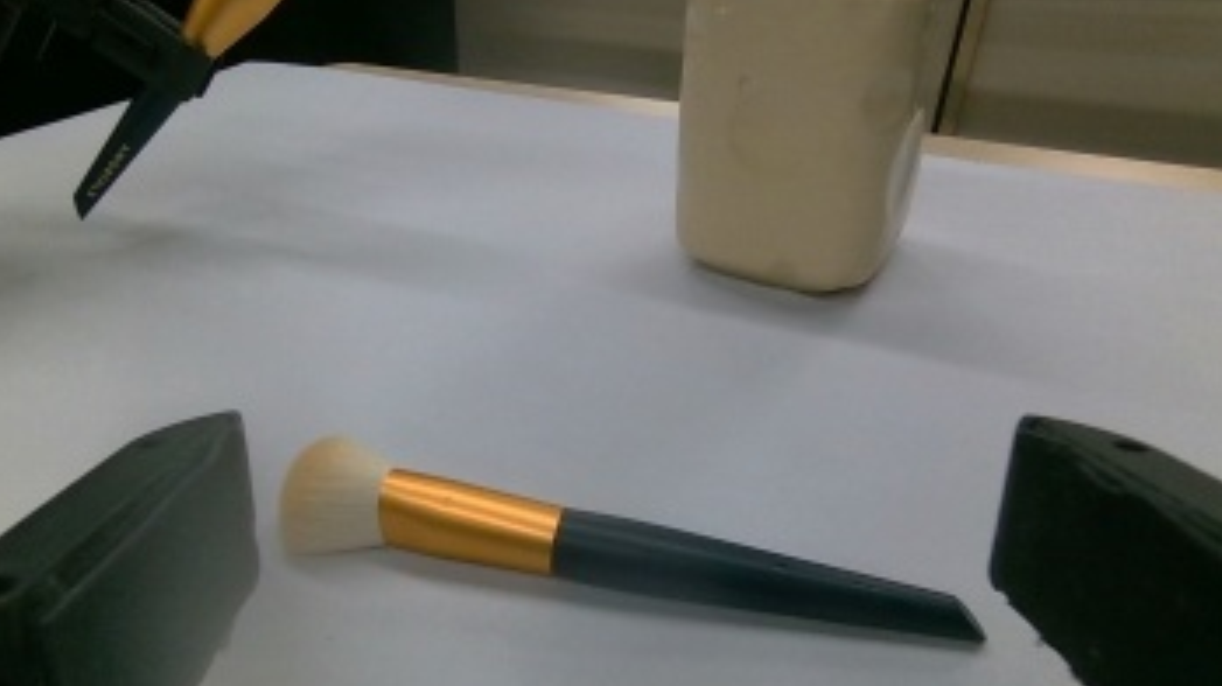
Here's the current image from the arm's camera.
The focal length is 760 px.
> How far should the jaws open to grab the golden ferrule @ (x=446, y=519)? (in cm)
It's about 1.8 centimeters across.
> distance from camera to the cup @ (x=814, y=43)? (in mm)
Depth: 244 millimeters.
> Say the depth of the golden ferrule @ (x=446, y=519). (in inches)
Maybe 7.5 inches.
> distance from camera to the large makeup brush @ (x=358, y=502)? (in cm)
I'd say 19.3 centimeters.
